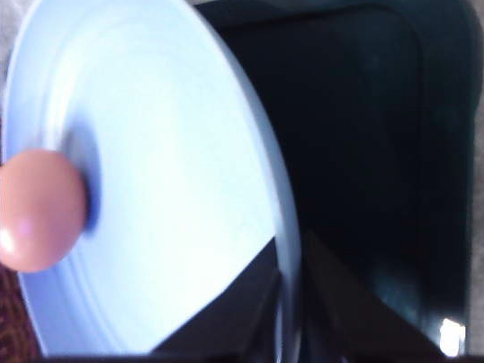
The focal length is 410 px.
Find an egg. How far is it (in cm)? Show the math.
Pixel: (40, 186)
Edge pixels: (42, 149), (42, 268)
Apparent size = 268 - 149 = 119 px
Physical size ≈ 5.5 cm
Depth = focal length × physical size / apparent size = 410 × 5.5 / 119 = 18.9 cm
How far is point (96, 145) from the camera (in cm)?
19.3
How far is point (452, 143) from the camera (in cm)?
10.1
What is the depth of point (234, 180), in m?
0.136
